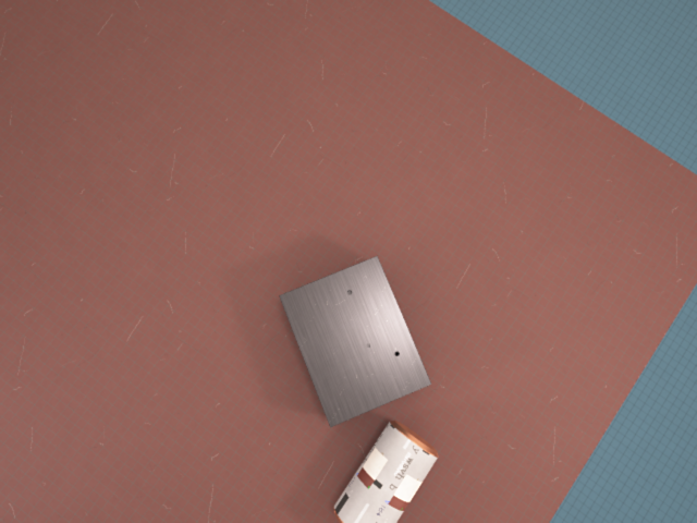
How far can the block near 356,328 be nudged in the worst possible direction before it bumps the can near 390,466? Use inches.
1.0
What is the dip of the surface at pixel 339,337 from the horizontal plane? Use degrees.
0
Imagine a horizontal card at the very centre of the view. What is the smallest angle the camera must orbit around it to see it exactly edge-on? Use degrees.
82
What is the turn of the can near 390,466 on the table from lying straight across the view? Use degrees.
55
